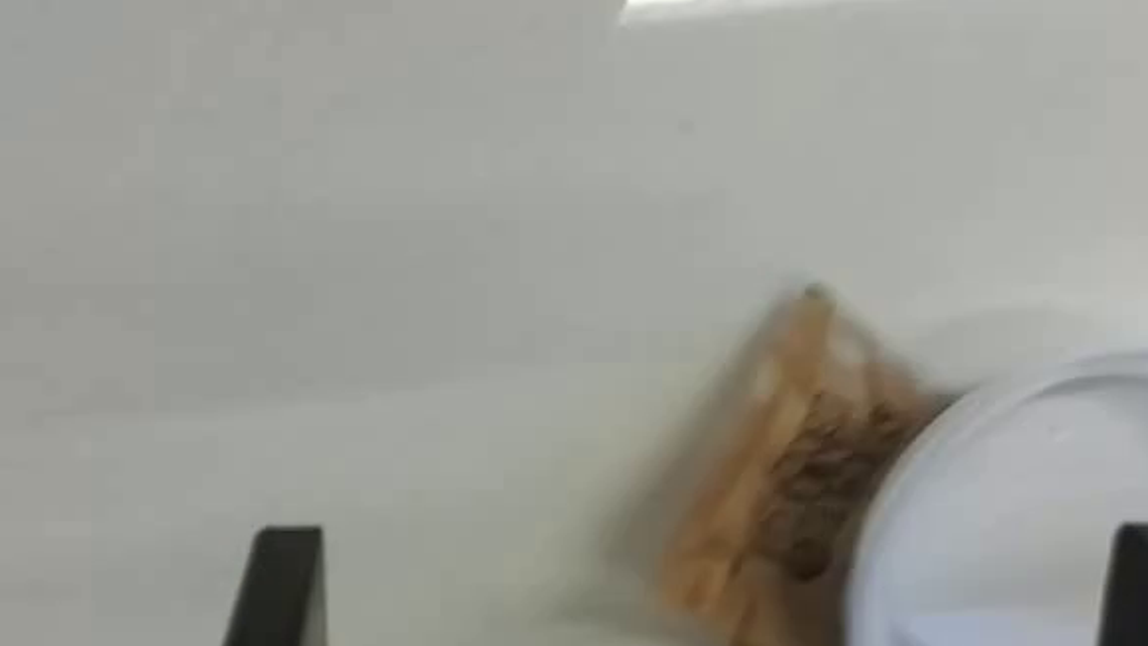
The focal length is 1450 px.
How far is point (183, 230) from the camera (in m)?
0.24
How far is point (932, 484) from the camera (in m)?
0.26
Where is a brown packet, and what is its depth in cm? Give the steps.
Location: (762, 543)
Endpoints: (735, 644), (880, 353)
Span in the image = √((880 - 735)² + (644 - 353)²) = 325 px
Real span ≈ 6.2 cm
Depth = focal length · real span / span in the image = 1450 · 6.2 / 325 = 27.7 cm
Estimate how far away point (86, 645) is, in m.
0.27
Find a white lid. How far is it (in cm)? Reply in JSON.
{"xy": [1141, 434], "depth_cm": 27.5}
